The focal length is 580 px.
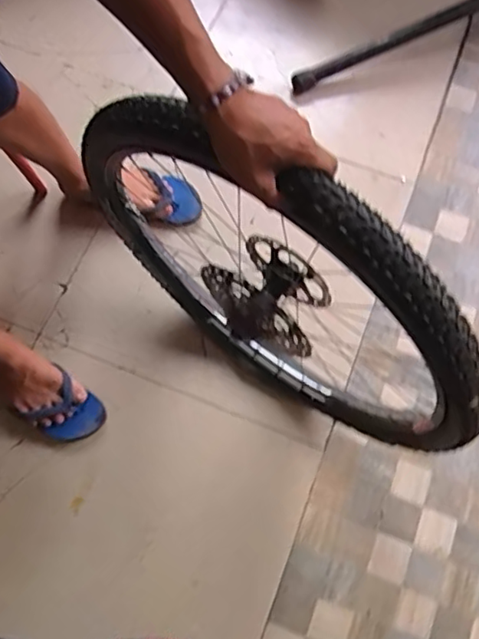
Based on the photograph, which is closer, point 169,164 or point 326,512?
point 326,512

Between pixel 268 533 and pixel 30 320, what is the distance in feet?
2.02

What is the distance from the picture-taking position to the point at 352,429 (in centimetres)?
108.4

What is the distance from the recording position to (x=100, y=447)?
1.13m

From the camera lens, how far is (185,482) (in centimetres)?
111.4

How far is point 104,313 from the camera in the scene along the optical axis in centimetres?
118.9

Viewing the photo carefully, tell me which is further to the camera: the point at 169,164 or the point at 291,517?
the point at 169,164

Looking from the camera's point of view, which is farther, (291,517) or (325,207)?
(291,517)

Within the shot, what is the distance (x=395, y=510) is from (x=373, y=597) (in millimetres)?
146

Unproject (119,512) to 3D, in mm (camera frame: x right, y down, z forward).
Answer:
(-213, 342, 1097)

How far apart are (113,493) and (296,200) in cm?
75.8

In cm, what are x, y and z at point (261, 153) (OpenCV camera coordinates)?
(2.0, -14.9, 51.2)

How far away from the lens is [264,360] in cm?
112.3

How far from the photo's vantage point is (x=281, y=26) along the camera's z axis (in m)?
1.43

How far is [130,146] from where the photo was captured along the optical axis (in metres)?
0.70

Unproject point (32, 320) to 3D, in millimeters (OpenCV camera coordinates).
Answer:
(-411, -1, 1201)

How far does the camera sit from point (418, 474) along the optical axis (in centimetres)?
108.9

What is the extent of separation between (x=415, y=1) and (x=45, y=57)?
3.052ft

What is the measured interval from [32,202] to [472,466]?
1.03 metres

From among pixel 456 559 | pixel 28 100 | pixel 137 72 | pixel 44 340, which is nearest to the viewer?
pixel 28 100

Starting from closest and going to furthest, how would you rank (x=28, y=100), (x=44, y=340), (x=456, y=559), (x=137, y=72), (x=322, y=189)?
(x=322, y=189) < (x=28, y=100) < (x=456, y=559) < (x=44, y=340) < (x=137, y=72)

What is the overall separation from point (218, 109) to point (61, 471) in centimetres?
83.1

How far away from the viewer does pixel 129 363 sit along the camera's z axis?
1.16 metres
